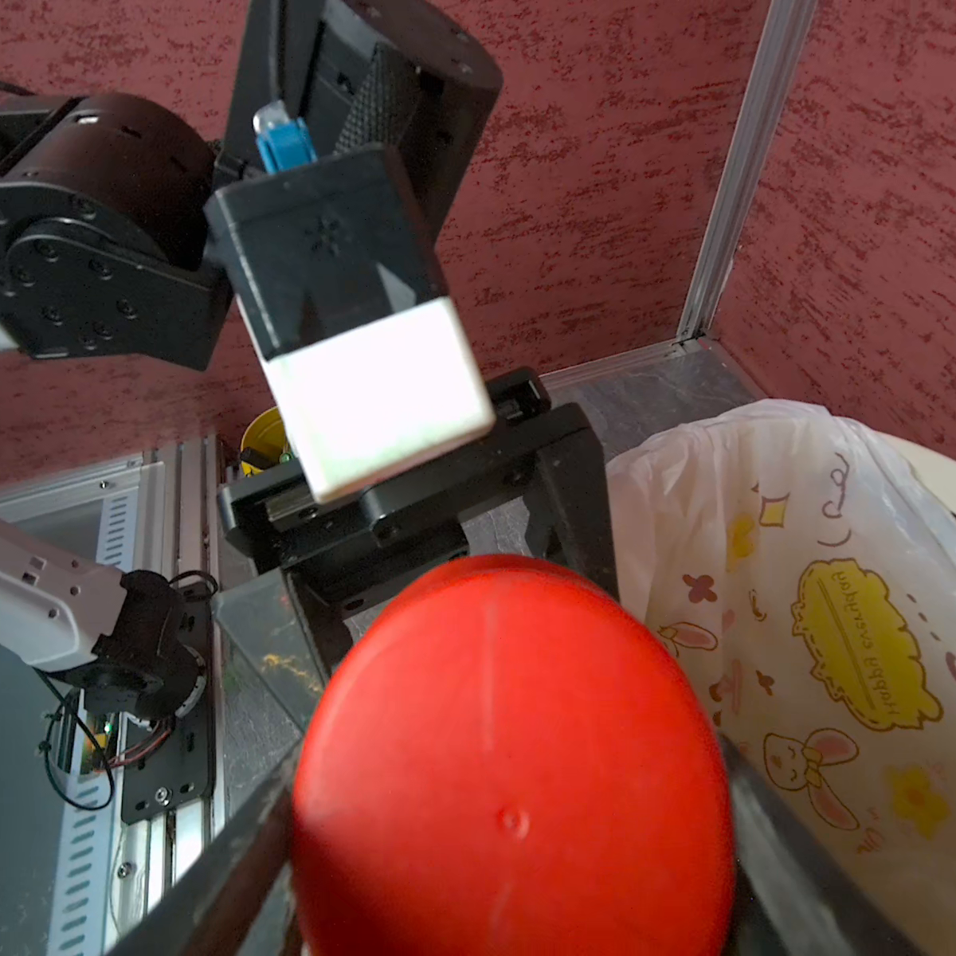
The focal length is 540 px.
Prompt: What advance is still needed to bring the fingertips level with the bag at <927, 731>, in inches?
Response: 6.2 in

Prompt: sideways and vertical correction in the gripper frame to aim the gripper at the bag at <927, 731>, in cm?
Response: right 24.9 cm / down 18.3 cm

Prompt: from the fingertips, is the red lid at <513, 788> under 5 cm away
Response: yes

